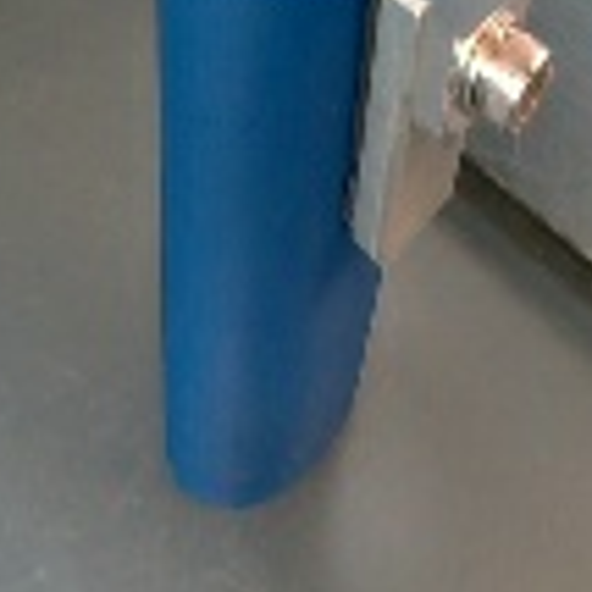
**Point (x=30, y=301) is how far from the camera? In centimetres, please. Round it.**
approx. 20 centimetres

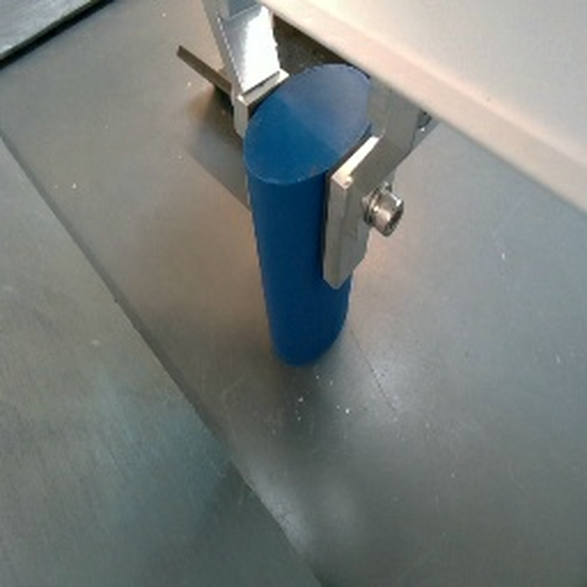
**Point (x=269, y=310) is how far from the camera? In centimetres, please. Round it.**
approx. 17 centimetres

